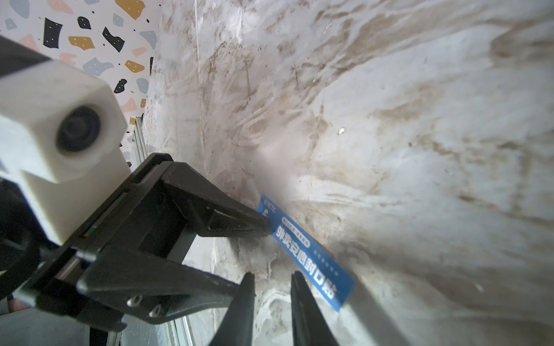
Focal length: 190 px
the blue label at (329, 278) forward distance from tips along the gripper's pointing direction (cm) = 0.5
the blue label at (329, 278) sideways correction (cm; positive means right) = 2.9
